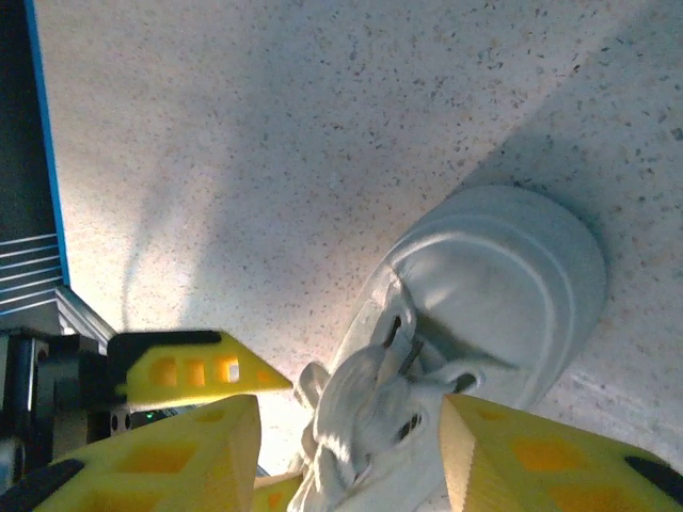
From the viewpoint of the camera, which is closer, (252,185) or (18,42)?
(252,185)

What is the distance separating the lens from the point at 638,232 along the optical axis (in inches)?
6.50

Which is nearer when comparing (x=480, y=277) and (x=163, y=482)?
(x=163, y=482)

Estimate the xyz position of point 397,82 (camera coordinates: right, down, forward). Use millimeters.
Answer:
(28, -92, 215)

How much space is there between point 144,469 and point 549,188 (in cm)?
18.0

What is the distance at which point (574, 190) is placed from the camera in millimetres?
176

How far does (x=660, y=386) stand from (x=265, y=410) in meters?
0.286

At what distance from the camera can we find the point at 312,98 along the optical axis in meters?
0.252

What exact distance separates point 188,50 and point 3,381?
26.7 cm

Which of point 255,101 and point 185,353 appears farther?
point 255,101

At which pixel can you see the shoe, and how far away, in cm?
(502, 267), 15.2 cm

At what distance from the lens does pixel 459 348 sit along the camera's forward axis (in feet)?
0.560

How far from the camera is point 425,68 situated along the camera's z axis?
204 mm

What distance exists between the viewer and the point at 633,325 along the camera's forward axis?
0.174 meters

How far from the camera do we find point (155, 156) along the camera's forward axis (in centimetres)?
37.9

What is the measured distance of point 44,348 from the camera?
15.0cm

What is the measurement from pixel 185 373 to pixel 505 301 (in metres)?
0.122

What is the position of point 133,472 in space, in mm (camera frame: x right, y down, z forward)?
(-32, 33, 64)
